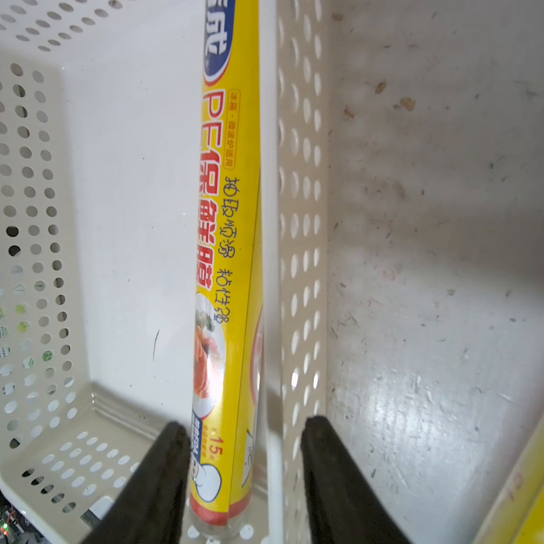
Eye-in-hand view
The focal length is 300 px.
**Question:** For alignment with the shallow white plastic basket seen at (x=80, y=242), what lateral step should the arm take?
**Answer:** 5.6 in left

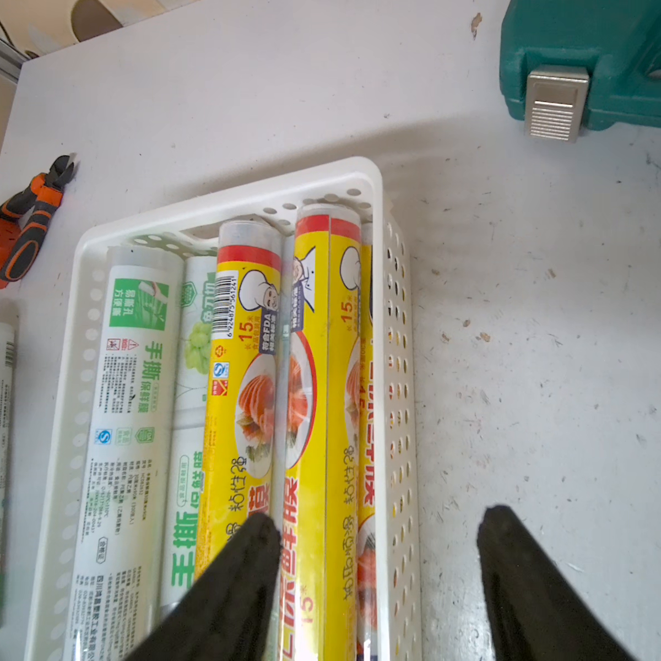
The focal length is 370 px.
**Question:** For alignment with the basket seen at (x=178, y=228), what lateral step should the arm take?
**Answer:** 5.3 in left

